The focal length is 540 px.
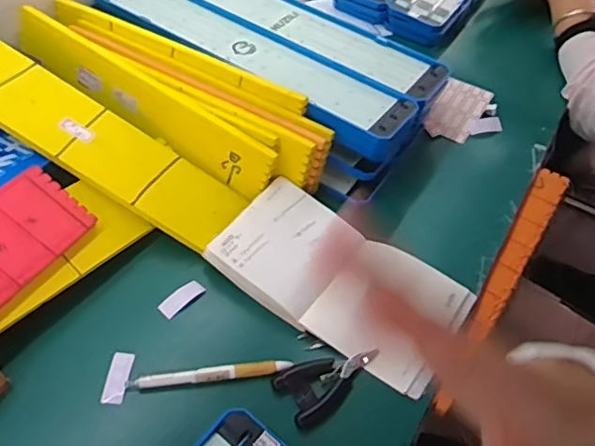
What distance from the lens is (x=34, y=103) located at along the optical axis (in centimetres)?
54.8

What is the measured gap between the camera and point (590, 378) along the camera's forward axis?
315 mm

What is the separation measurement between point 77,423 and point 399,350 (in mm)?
284

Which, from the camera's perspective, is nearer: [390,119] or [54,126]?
[54,126]

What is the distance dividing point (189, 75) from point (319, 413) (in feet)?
1.289

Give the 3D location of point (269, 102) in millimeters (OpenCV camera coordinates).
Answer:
(-31, -134, 607)

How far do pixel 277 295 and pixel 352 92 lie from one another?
26.6 centimetres

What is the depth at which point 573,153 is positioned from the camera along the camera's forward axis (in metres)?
0.857

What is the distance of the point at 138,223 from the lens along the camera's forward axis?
551 millimetres

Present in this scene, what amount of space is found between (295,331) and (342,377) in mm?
60

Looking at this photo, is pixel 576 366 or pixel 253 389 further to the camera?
pixel 253 389

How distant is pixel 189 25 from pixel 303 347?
445 mm

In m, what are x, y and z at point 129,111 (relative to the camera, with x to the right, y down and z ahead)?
(-0.190, -0.126, 0.613)

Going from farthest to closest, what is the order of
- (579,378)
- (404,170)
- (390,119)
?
1. (404,170)
2. (390,119)
3. (579,378)

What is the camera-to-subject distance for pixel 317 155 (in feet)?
1.924

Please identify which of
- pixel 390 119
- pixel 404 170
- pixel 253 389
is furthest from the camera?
pixel 404 170

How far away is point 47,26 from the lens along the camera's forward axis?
0.622m

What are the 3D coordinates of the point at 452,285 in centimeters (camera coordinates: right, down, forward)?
(15.4, 6.2, 54.0)

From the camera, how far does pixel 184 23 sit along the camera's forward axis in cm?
70.4

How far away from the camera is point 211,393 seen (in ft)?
1.554

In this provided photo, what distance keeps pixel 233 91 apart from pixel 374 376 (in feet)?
1.129

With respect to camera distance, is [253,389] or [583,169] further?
[583,169]

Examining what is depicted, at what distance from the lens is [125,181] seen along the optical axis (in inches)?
21.69
